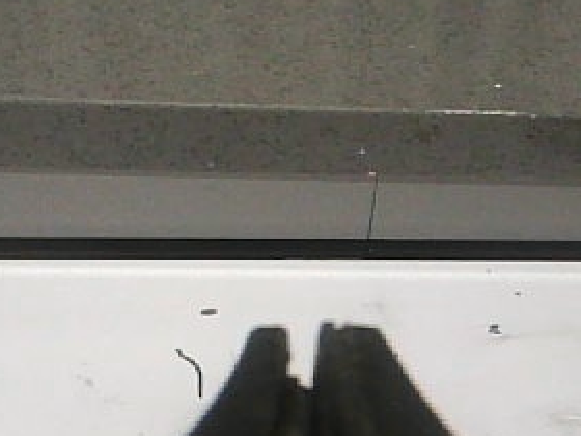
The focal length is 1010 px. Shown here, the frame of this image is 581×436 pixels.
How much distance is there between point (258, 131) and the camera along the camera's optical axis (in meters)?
0.52

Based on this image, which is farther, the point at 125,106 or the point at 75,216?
the point at 75,216

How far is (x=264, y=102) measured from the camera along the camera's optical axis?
1.683ft

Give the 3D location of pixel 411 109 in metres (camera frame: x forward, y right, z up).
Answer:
(0.517, 0.062, 0.056)

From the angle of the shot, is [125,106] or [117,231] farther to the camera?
[117,231]

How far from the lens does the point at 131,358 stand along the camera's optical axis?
0.49m

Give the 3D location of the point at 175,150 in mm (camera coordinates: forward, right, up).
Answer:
(519, -59, 35)

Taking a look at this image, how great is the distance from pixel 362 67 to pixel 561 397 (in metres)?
0.20

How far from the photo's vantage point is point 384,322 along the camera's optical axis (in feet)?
1.72

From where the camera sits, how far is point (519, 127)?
52.3 centimetres

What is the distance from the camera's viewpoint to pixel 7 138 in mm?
510

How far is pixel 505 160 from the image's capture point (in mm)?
534

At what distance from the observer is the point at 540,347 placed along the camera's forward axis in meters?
0.51

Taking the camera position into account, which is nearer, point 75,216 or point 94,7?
point 75,216

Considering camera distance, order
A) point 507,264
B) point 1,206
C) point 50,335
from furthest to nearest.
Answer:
point 507,264, point 1,206, point 50,335

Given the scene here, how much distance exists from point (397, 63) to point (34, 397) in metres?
0.26

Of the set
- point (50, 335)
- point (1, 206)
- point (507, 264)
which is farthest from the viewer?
point (507, 264)

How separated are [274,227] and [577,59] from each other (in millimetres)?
202

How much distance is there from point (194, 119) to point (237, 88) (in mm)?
31

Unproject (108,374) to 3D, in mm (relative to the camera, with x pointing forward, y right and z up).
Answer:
(480, -84, -72)

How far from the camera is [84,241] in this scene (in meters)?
0.55

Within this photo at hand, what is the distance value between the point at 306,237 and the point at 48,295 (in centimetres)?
13.9
